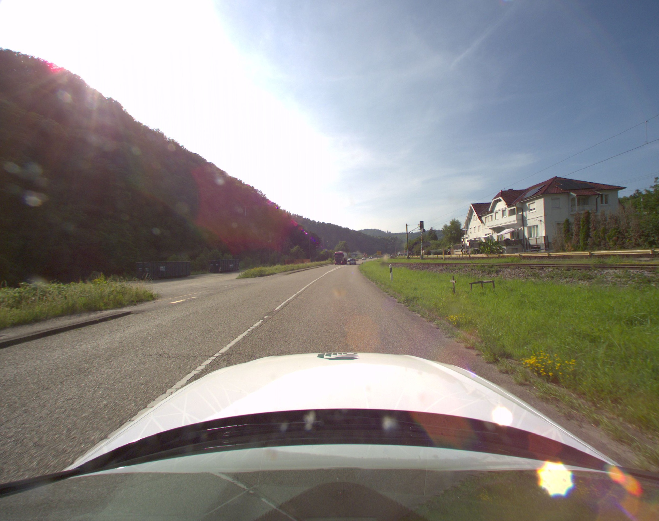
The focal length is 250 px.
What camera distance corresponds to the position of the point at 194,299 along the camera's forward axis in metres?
10.0

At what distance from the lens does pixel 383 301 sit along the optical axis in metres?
8.86

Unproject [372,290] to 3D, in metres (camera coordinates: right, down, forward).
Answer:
(1.92, 1.53, 12.20)

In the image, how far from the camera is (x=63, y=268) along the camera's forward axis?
61624 mm

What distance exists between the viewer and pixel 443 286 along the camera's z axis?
33.5 ft

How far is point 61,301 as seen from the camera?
23.7 feet

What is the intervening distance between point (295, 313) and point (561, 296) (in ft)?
23.0

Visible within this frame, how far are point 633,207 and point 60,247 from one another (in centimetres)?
10241

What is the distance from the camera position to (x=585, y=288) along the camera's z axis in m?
6.39

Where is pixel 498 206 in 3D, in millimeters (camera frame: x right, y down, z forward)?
(30623, -9639, 45985)

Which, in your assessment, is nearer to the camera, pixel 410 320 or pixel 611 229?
pixel 410 320

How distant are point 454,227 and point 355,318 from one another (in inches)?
3148

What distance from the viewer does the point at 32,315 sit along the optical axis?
20.5 feet

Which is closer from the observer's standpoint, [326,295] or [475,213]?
[326,295]

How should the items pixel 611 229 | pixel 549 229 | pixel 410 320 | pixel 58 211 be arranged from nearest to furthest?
pixel 410 320 < pixel 611 229 < pixel 549 229 < pixel 58 211

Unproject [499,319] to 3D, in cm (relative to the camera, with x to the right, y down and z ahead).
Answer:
(333, 120, 496)

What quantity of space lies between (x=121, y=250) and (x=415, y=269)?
3469 inches

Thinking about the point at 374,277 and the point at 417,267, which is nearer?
the point at 374,277

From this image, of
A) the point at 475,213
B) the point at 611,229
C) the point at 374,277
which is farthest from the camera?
the point at 475,213

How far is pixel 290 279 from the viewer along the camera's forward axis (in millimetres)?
19902

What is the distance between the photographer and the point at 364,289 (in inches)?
499

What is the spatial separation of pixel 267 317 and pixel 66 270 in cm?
8543

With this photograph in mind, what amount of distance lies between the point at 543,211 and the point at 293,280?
3937 cm
